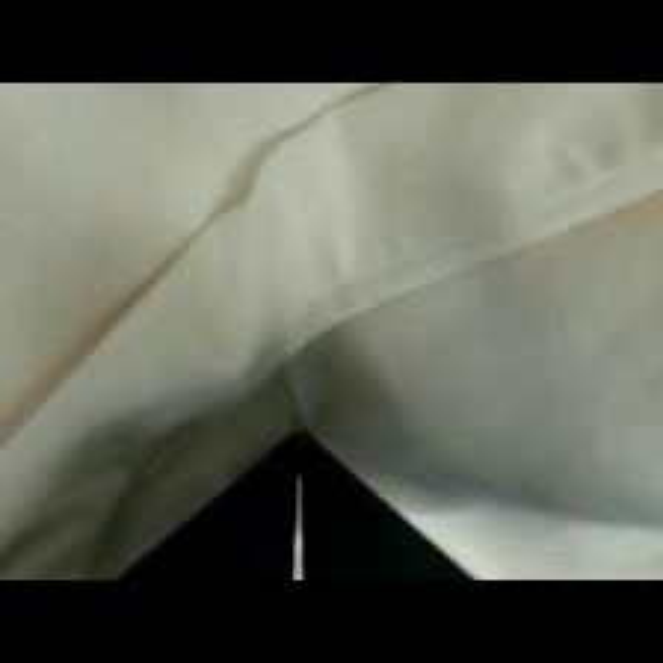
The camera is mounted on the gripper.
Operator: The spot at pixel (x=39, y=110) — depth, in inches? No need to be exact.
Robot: Around 5in.
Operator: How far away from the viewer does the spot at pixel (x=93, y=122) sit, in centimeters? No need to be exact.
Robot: Roughly 13cm.
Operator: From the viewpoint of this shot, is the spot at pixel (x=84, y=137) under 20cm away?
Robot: Yep
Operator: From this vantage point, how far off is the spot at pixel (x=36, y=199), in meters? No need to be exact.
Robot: That's 0.13m.
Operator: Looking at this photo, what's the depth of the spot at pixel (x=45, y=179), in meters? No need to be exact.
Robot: Roughly 0.13m.
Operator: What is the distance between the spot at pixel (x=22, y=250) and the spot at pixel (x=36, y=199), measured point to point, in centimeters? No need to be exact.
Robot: Straight line: 1cm.
